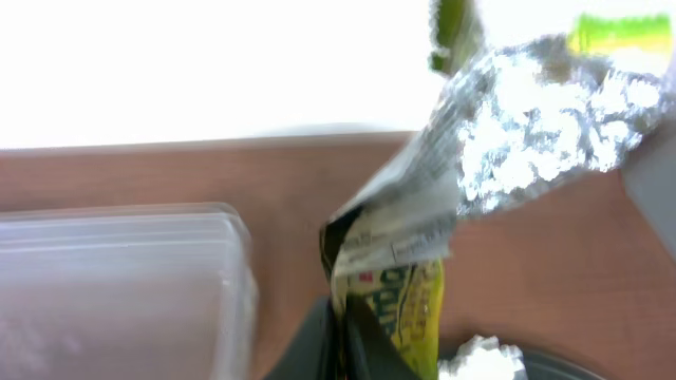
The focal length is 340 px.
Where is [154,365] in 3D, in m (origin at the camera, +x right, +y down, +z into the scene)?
(-0.157, 0.148, 0.287)

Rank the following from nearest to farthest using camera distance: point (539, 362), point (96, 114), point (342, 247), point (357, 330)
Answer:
point (357, 330), point (342, 247), point (539, 362), point (96, 114)

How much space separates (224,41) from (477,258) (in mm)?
332

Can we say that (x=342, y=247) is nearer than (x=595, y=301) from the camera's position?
Yes

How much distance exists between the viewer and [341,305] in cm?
9.2

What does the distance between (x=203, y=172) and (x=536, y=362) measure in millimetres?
390

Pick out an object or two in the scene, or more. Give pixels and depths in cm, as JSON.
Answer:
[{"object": "crumpled silver foil", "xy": [528, 116], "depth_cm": 7.9}, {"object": "small yellow wrapper", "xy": [407, 301], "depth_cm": 10.0}]

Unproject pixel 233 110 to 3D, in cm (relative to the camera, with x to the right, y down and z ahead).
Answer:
(-12.2, -9.2, 39.4)

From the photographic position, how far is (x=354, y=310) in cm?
8.2

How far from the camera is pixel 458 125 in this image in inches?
3.21

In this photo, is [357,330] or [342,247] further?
[342,247]

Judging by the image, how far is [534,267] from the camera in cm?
34.8

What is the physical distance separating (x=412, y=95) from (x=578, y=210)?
23.1 cm

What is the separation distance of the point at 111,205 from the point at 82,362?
166mm

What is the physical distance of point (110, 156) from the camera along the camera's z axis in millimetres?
426

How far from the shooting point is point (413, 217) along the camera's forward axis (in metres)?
0.091

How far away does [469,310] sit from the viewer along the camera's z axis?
0.322 metres

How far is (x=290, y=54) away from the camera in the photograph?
34.1cm
